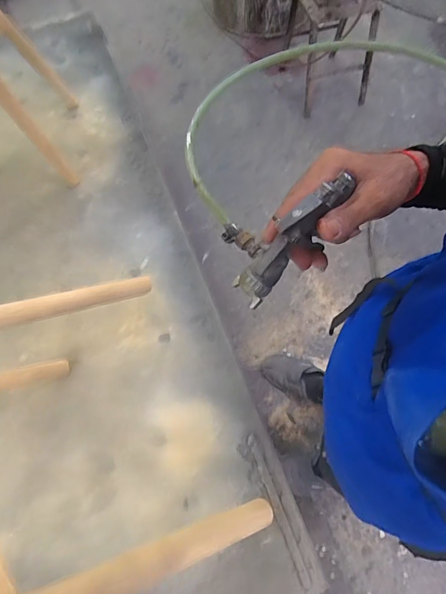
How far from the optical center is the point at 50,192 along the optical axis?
1.259 meters

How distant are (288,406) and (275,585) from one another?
542 millimetres

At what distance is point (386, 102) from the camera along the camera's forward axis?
64.56 inches

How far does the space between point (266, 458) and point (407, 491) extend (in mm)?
575

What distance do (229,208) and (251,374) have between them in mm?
674

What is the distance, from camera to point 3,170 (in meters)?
1.377

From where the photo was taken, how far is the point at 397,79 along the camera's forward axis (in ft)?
5.337

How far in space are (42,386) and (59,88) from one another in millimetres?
1037

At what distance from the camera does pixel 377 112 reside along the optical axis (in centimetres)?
164.4

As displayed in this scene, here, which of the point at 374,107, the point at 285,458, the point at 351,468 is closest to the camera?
the point at 351,468

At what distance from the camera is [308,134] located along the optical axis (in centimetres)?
172.7

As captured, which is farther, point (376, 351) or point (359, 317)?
point (359, 317)

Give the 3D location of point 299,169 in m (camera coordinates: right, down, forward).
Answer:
(0.341, -0.568, 1.727)

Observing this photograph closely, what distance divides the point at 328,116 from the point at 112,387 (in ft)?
4.675

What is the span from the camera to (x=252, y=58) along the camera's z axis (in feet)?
6.214

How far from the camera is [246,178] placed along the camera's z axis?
1.670 meters

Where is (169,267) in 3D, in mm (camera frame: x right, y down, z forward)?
(-153, -89, 1149)

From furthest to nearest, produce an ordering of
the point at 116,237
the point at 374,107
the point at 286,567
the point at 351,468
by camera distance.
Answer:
the point at 374,107 > the point at 116,237 > the point at 286,567 > the point at 351,468

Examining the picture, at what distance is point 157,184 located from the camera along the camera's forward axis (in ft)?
4.115

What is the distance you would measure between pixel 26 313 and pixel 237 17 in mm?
1706

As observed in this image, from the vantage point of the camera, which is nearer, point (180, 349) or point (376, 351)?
point (376, 351)

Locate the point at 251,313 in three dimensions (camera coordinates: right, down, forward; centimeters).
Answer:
(10.3, 5.5, 147.7)

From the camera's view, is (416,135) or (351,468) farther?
(416,135)
